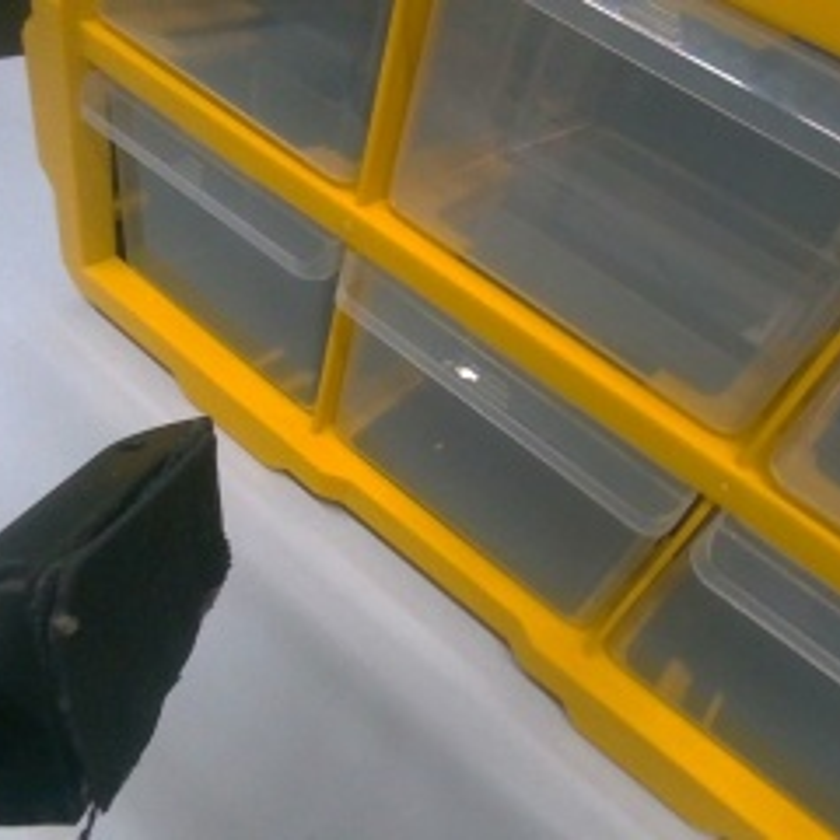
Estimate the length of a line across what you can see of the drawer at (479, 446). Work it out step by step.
Actual size ≈ 11.1 cm
Opposite edges: (352, 354), (638, 561)
Apparent size = √((638 − 352)² + (561 − 354)²) = 353 px
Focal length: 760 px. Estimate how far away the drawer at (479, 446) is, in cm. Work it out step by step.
Distance = focal length × actual size ÷ apparent size = 760 × 11.1 ÷ 353 = 23.9 cm
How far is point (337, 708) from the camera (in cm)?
23.5
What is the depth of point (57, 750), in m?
0.07
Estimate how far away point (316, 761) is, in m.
0.22
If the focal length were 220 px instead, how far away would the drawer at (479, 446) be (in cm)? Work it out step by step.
Distance = focal length × actual size ÷ apparent size = 220 × 11.1 ÷ 353 = 6.9 cm
